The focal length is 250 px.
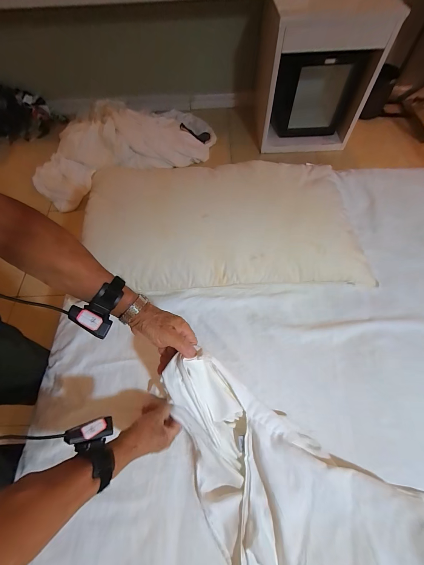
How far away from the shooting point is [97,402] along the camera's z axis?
577 millimetres

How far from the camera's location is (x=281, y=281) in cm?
63.5

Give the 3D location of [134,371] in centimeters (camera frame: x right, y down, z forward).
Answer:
(-19.2, 22.1, 61.9)

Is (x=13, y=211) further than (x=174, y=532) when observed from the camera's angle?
No

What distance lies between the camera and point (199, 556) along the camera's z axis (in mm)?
456

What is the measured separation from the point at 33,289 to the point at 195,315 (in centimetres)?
109.8

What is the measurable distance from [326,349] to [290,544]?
38.0 centimetres

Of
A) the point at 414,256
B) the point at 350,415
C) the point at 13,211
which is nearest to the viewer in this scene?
the point at 13,211

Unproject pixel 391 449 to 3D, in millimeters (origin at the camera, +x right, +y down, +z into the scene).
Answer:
(383, 355, 530)

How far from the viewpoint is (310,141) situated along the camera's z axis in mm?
1885

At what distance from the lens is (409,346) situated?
0.623 m

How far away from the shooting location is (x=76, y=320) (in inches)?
16.03

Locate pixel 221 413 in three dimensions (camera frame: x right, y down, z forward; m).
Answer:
(0.019, 0.248, 0.470)

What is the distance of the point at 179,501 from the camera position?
1.637 ft

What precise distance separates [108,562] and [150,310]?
465mm

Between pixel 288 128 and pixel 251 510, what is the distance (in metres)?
2.175

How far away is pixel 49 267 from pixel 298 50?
6.281 feet

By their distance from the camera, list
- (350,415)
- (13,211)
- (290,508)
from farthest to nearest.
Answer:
1. (350,415)
2. (290,508)
3. (13,211)

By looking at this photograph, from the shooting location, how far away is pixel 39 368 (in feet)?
2.100

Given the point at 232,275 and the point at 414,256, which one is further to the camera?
the point at 414,256

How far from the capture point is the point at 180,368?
17.40 inches

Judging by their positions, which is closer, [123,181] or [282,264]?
[282,264]

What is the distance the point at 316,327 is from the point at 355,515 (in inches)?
14.32
